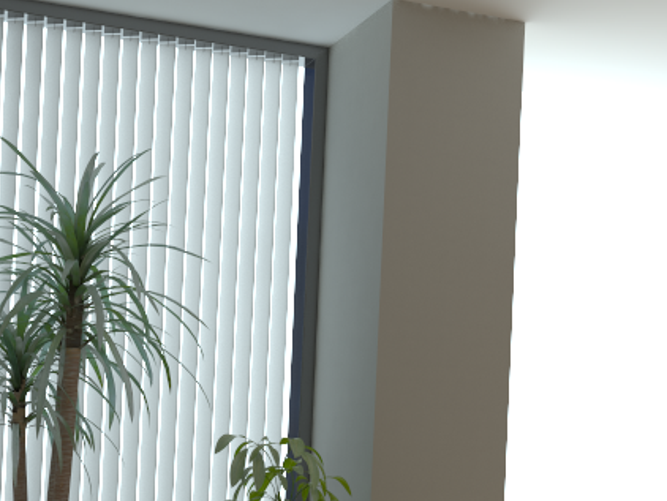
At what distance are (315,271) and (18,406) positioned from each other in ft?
5.44

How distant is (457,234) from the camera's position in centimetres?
585

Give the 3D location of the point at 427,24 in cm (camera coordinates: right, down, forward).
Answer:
(40, -93, 591)

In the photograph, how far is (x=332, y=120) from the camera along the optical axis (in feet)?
21.4

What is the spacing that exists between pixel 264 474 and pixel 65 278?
1.05 m

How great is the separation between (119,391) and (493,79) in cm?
214

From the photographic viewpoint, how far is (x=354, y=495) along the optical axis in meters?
5.80

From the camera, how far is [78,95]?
6.38m

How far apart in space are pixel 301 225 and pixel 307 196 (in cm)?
15

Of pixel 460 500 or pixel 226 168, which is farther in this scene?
pixel 226 168

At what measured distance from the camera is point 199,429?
21.0ft

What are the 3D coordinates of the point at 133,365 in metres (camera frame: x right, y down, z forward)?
(-0.89, 0.52, 6.34)

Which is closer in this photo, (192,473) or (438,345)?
(438,345)

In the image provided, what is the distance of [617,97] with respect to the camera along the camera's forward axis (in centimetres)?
721

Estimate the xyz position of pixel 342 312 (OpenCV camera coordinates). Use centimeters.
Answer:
(4, 27, 617)

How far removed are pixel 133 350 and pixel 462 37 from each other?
78.7 inches

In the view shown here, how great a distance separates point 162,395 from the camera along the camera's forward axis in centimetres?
638

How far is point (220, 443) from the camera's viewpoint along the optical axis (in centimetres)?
536

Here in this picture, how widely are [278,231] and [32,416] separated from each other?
169 centimetres

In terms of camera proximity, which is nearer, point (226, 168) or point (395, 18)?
point (395, 18)

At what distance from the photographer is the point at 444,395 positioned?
18.9 ft
